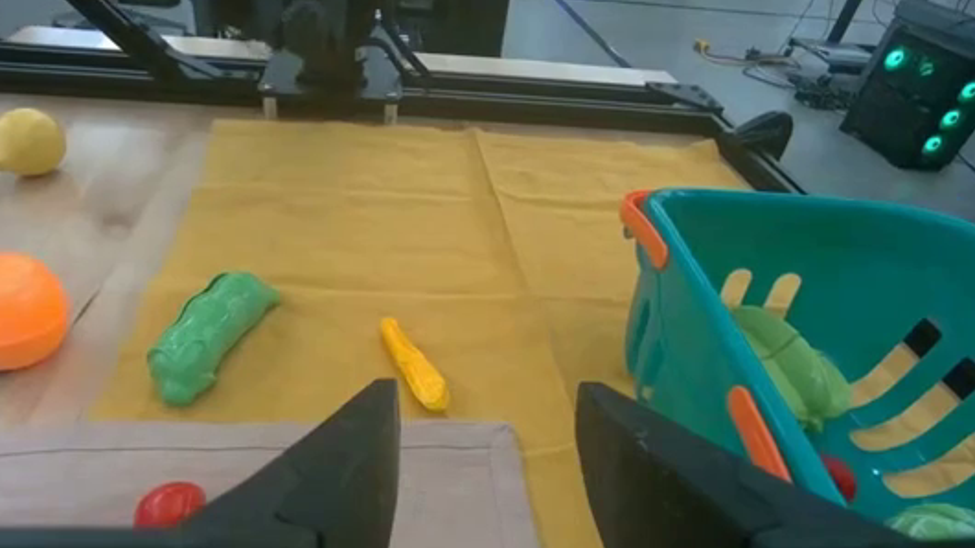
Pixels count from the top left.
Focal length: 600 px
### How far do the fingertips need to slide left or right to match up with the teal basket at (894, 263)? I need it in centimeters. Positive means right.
21.8

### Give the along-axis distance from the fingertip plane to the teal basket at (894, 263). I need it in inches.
7.3

